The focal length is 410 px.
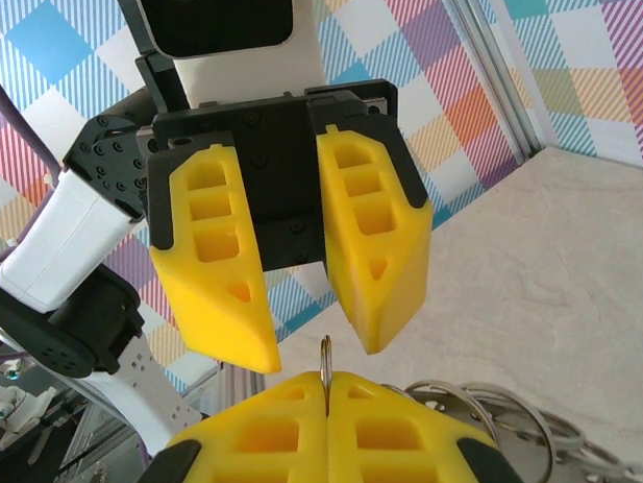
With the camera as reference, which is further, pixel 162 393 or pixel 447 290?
pixel 447 290

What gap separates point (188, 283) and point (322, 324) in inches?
28.30

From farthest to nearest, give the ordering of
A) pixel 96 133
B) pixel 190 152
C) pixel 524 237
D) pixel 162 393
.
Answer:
1. pixel 524 237
2. pixel 162 393
3. pixel 96 133
4. pixel 190 152

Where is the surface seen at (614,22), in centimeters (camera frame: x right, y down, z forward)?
(35.9, -26.9, 49.9)

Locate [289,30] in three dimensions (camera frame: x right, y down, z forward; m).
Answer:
(-0.010, -0.067, 0.129)

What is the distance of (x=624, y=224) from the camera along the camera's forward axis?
0.55 m

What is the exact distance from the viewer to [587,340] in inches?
18.43

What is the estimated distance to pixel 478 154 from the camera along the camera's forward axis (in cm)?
84.2

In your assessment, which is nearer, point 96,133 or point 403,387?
point 96,133

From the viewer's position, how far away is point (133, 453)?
820mm

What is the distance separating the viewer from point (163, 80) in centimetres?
21.1

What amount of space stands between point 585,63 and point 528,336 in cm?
39.8

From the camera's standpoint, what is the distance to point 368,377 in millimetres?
626

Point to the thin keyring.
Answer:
(325,362)

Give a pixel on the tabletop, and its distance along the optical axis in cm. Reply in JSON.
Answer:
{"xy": [575, 260], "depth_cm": 55.7}

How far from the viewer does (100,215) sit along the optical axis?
27.6cm

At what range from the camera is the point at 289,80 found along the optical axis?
0.15 meters

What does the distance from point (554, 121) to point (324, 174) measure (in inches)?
30.13

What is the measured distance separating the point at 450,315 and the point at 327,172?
0.56 m
